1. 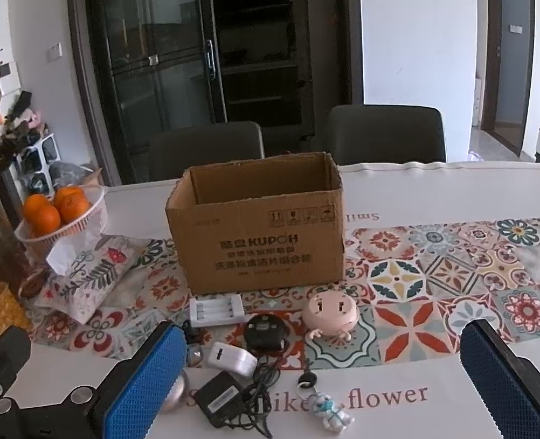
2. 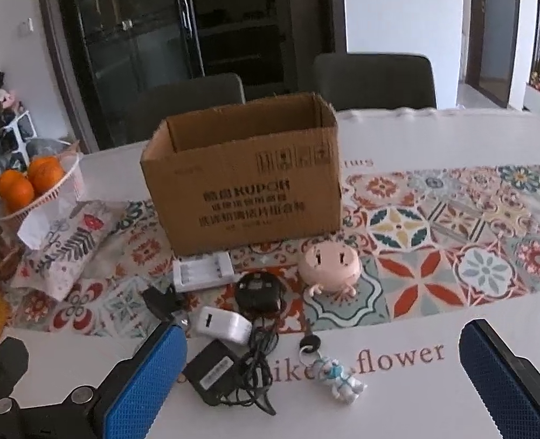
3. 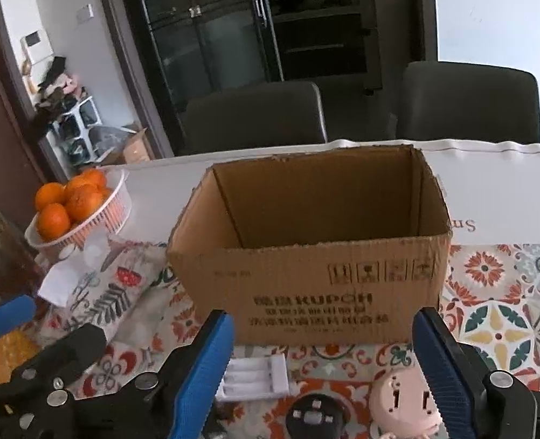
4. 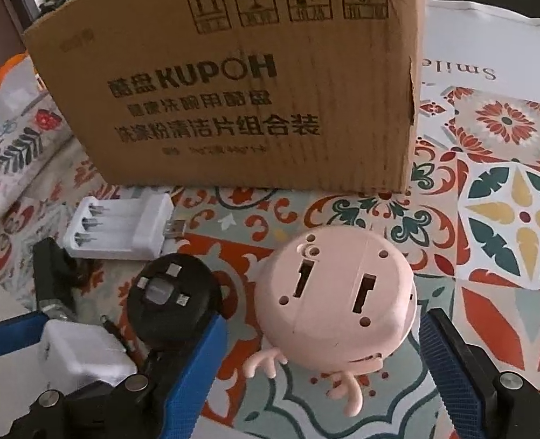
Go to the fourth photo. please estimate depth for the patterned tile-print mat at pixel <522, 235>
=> 15.1cm
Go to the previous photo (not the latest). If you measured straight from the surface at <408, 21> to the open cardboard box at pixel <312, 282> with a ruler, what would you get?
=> 151.5cm
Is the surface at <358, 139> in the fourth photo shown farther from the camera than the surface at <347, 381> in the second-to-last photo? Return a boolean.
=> False
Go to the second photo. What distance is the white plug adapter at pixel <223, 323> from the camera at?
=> 30.1cm
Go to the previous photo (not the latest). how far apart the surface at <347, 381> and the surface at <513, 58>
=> 146.4cm
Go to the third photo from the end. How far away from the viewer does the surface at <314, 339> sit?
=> 31.6cm
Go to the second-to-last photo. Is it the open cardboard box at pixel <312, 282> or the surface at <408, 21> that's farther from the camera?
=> The surface at <408, 21>
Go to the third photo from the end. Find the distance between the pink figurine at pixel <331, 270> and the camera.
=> 34.3cm
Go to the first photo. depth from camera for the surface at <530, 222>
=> 51.6cm
